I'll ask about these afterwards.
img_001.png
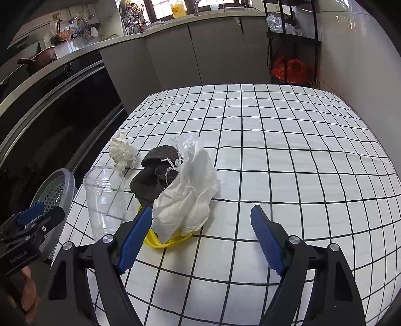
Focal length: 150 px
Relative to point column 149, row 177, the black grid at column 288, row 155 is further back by 3.8cm.
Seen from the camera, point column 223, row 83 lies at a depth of 102.0cm.
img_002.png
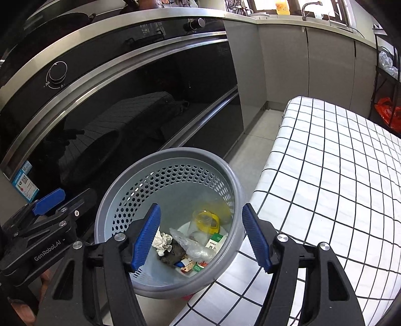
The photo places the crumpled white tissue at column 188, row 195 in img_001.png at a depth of 13.2cm.
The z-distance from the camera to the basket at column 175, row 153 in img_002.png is 30.3cm.
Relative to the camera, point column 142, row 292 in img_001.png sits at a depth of 12.3cm.
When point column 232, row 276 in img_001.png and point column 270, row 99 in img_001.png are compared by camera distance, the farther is point column 270, row 99 in img_001.png.
